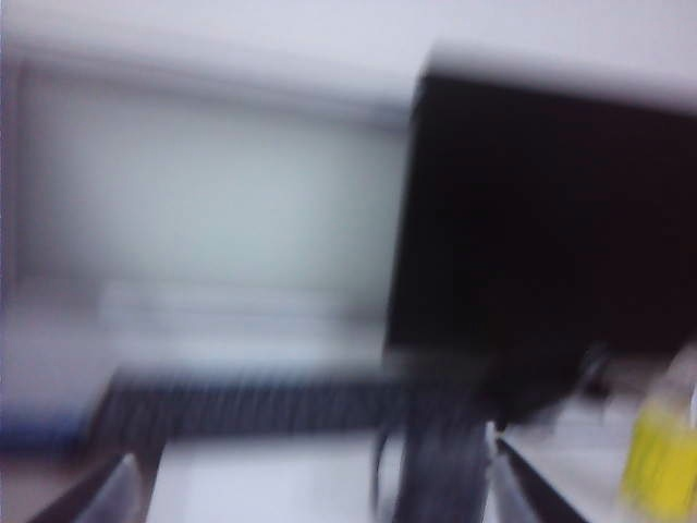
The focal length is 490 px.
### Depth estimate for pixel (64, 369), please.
around 58.1 centimeters

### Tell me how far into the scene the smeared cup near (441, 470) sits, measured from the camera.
around 38.1 centimeters

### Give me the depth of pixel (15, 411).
around 56.1 centimeters

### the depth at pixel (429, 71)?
around 51.4 centimeters

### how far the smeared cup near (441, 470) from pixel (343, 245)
around 33.1 centimeters

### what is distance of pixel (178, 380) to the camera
around 58.5 centimeters

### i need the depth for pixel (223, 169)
around 59.3 centimeters

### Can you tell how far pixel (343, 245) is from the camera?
around 64.5 centimeters

